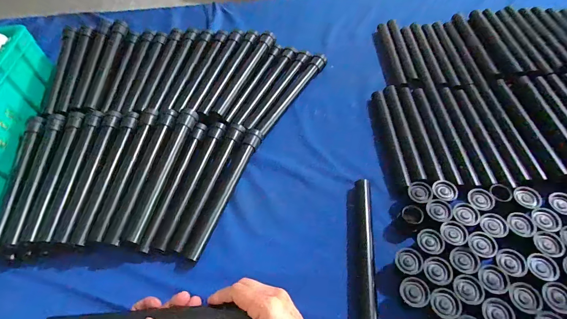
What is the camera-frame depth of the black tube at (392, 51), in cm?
68.5
